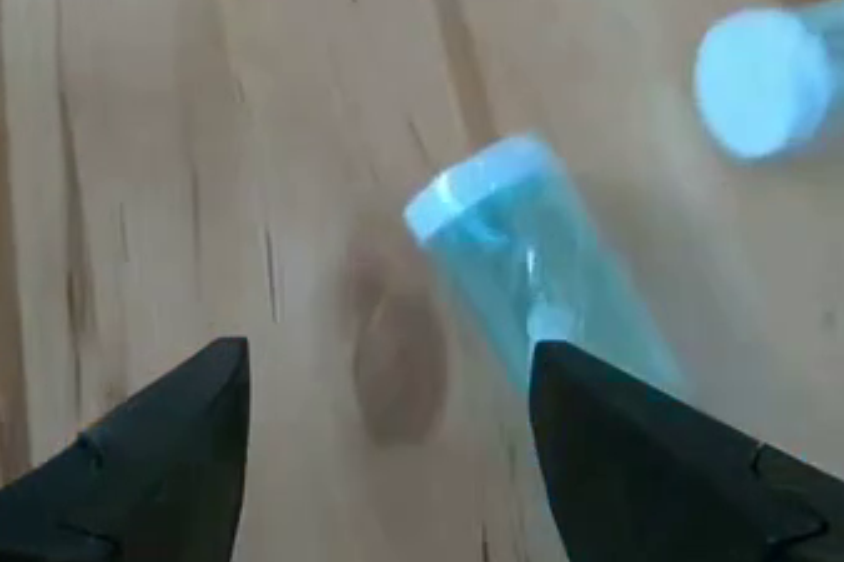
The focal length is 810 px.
Should the jaws be shifted right to match up with the white cap at pixel (762, 71)? Yes or no?
Answer:
yes
How far is the white cap at pixel (762, 71) from where the picture was taken?
Answer:
147 mm
